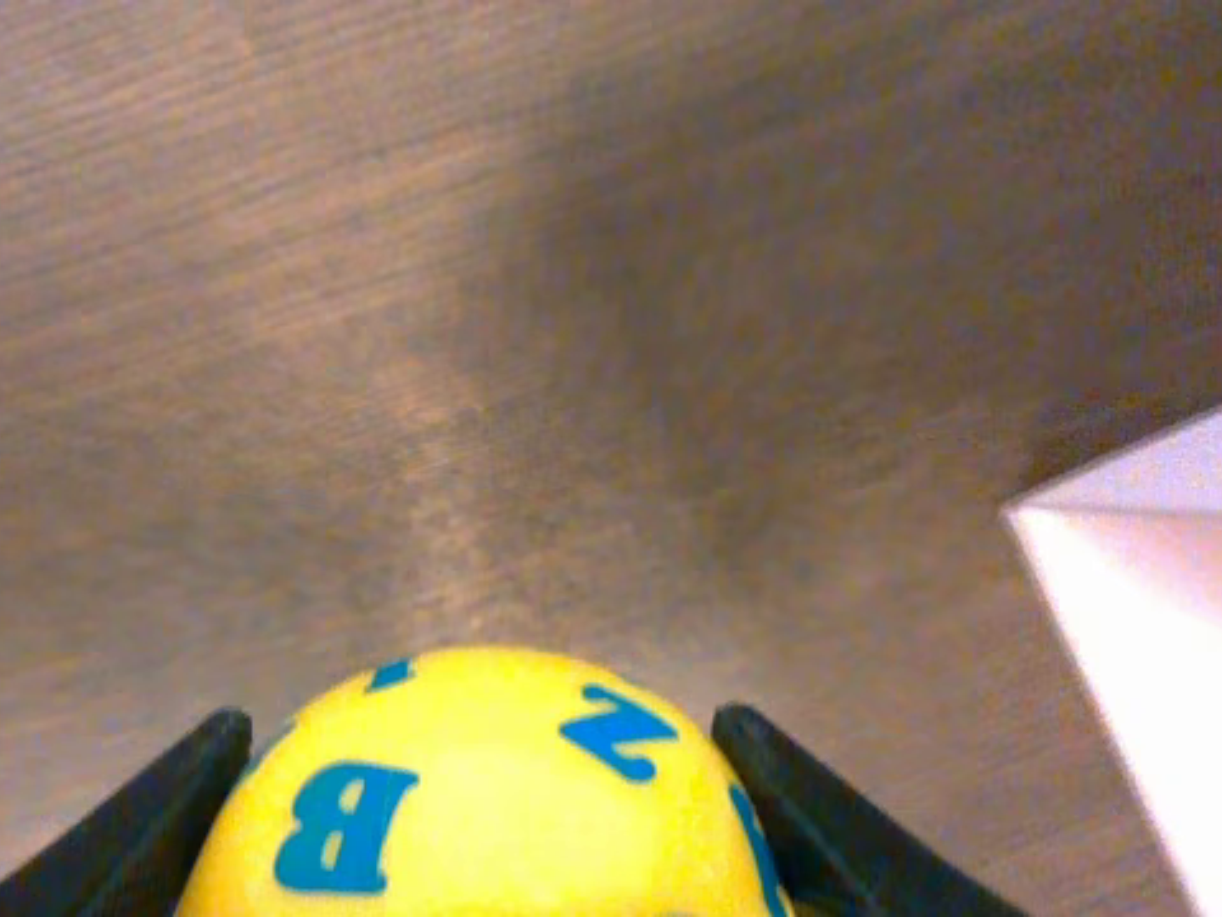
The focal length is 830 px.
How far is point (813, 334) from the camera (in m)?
0.150
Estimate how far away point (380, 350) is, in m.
0.155
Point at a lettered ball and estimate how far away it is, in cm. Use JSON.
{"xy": [362, 818], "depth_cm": 6.9}
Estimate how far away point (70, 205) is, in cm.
15.9
